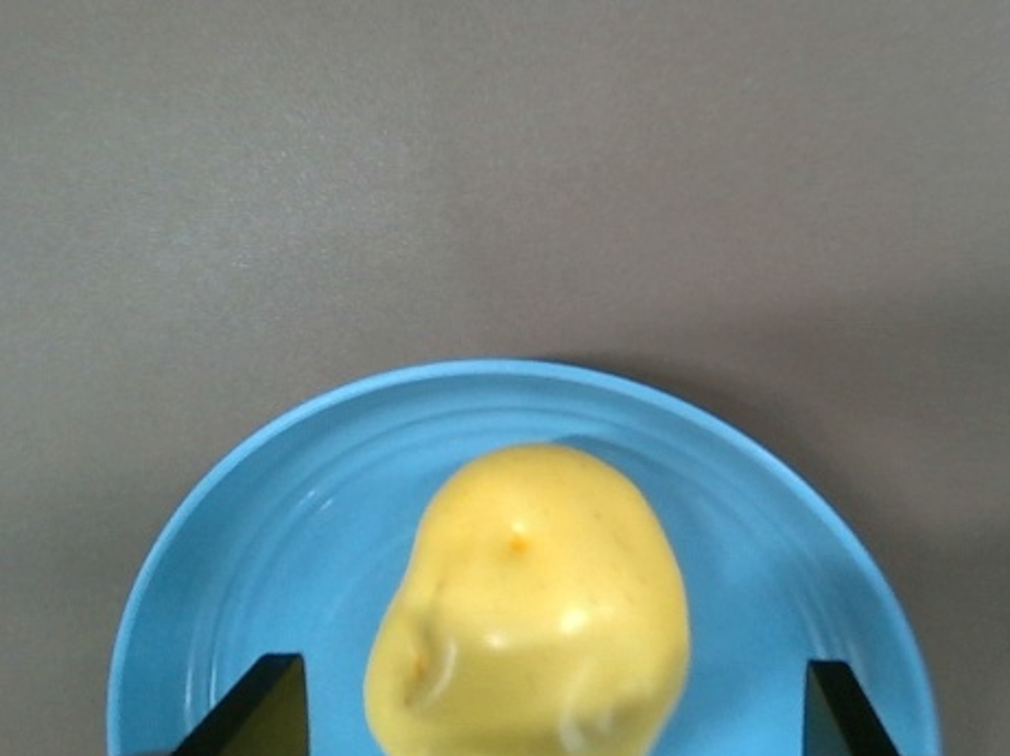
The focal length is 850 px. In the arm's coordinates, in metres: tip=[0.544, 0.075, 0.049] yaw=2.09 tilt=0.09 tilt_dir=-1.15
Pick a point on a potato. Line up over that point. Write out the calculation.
Potato: at (532, 654)
Spot straight below the gripper: (564, 676)
Offset right in the image: about -0.007 m
Offset up in the image: about 0.004 m
Image right, in the arm's axes = (cos(yaw), sin(yaw)) = (cos(2.09), sin(2.09)) = (-0.496, 0.868)
Image up, in the arm's axes = (-sin(yaw), cos(yaw)) = (-0.868, -0.496)
Move = offset right * image right + offset up * image up = -0.007 * (-0.496, 0.868) + 0.004 * (-0.868, -0.496) = (0.000, -0.008) m
Goal = tip + move = (0.544, 0.075) + (0.000, -0.008) = (0.544, 0.067) m
Length of the move = sqrt(0.000^2 + (-0.008)^2) = 0.008 m
Lined up before the move (within 0.02 m)? 0.008 < 0.02, so yes
